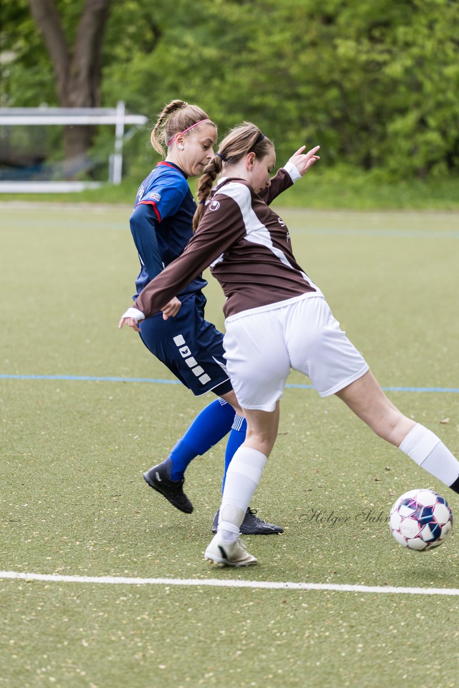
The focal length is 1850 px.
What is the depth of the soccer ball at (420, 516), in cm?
743.7
